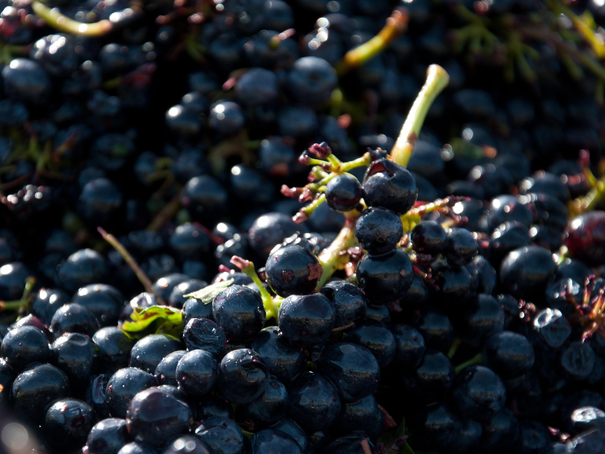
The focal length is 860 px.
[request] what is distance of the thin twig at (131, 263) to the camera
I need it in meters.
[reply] 0.218 m
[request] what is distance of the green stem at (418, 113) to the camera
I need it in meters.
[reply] 0.203 m
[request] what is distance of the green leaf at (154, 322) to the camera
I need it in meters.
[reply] 0.192 m
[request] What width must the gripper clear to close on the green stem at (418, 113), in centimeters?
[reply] 0.4 cm
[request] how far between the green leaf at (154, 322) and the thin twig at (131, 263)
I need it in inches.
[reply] 1.2 in
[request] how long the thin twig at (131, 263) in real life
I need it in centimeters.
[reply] 2.6 cm
